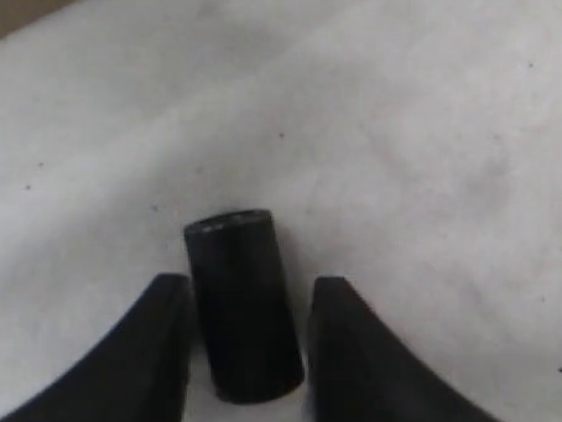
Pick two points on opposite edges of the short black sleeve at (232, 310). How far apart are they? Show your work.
Real size: about 1.7 cm
Opposite edges: (197, 317), (288, 299)
Size in the image = sqrt((288 - 197)^2 + (317 - 299)^2) = 93 px
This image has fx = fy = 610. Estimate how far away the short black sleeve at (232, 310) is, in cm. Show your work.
Distance from the camera = focal length * real size / size in the image = 610 * 1.7 / 93 = 11.2 cm
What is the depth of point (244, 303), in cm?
10.6
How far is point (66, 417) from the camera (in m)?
0.069
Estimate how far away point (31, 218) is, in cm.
11.8
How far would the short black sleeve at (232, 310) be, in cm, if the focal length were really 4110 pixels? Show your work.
Distance from the camera = focal length * real size / size in the image = 4110 * 1.7 / 93 = 75.1 cm
